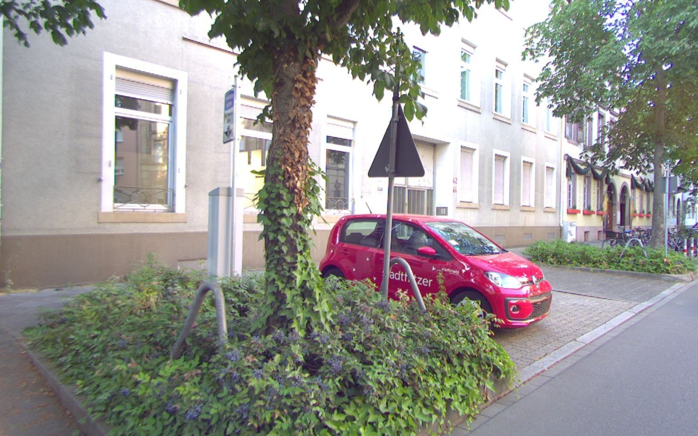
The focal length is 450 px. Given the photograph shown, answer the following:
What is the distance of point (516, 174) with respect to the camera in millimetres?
18323

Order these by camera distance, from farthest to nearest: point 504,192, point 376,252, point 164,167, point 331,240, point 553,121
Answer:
point 553,121
point 504,192
point 164,167
point 331,240
point 376,252

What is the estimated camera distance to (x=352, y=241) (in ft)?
22.9

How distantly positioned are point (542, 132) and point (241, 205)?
76.8 feet

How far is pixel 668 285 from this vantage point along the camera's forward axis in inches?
383

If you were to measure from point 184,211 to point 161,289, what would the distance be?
3.62m

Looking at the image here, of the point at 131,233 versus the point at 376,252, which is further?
the point at 131,233

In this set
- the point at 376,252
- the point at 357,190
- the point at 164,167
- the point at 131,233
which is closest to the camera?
the point at 376,252

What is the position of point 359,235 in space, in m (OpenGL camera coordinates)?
(0.17, -0.27, -7.05)

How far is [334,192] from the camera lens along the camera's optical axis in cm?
1396

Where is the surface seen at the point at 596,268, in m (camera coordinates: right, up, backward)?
(6.73, -1.31, -11.81)

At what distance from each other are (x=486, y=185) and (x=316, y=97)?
1434 cm

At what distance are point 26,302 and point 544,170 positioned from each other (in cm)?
1971

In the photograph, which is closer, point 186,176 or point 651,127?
point 186,176

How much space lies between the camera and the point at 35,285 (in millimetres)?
7119

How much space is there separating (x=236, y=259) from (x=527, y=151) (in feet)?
47.3

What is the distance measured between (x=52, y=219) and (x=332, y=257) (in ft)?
14.7

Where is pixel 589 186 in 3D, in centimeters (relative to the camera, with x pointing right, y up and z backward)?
(1394, 174, -2519)

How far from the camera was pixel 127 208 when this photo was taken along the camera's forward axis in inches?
325

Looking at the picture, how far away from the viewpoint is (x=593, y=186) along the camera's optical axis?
990 inches

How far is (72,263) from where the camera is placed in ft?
24.5

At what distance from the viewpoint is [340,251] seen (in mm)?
7049

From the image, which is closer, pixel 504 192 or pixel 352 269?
pixel 352 269
